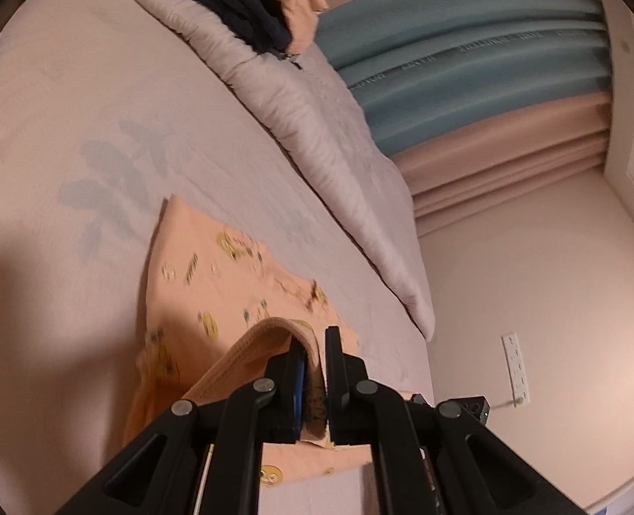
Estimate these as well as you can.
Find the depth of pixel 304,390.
3.3 inches
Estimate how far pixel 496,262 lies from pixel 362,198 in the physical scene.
52.5 inches
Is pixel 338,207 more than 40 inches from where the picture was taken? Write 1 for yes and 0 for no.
0
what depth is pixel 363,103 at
42.9 inches
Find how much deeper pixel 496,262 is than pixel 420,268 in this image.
13.8 inches
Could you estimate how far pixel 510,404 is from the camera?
39.2 inches
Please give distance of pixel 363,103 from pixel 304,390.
50.4 inches
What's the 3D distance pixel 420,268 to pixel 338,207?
26.1 inches
